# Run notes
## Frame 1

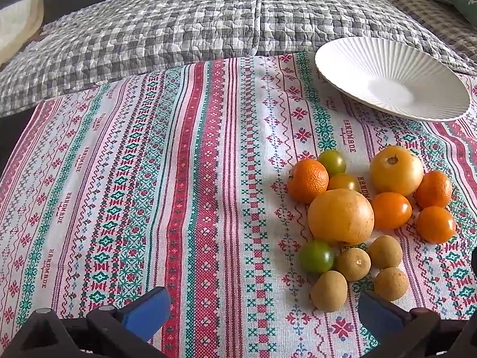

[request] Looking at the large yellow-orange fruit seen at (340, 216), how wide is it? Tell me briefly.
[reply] I'd put it at 5.0 cm.
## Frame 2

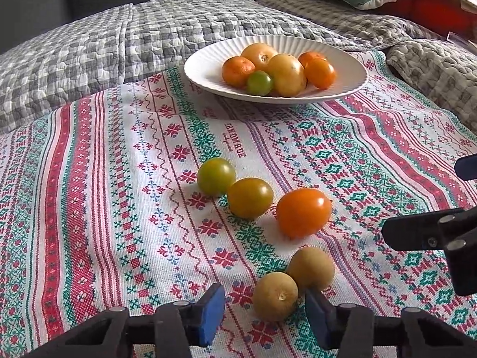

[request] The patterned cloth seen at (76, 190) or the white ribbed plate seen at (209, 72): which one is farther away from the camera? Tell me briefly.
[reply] The white ribbed plate is farther.
